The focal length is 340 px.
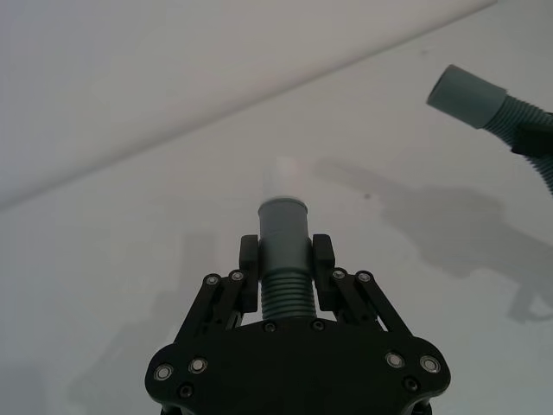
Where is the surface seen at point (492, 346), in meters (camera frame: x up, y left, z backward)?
(-0.091, -0.144, -0.224)

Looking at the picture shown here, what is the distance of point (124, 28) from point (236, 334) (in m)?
0.269

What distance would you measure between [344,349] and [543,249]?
0.271 metres

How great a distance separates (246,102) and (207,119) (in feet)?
0.163

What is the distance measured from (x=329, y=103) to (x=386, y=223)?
6.49 inches

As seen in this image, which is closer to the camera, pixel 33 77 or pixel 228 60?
pixel 33 77

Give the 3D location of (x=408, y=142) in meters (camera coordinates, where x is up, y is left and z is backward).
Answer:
(0.068, -0.136, -0.348)

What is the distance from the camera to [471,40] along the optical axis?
51.8 centimetres

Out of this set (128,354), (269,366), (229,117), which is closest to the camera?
(269,366)

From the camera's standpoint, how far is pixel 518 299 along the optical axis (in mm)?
247

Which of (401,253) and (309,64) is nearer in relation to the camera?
(401,253)

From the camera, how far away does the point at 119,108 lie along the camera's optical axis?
1.012ft

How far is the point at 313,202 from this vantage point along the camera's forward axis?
28.7 centimetres

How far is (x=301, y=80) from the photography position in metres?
0.405

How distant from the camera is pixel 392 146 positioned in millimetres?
342

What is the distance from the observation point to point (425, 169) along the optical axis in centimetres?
32.4

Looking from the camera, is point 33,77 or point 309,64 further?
point 309,64

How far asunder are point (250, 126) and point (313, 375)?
28.6cm

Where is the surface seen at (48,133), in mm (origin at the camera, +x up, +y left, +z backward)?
(63, 190, -282)

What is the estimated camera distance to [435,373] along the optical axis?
9.1 centimetres

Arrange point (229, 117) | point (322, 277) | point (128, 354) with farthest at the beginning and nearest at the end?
1. point (229, 117)
2. point (128, 354)
3. point (322, 277)

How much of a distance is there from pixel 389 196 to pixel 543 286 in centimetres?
13.2

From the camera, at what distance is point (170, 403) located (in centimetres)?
8.5
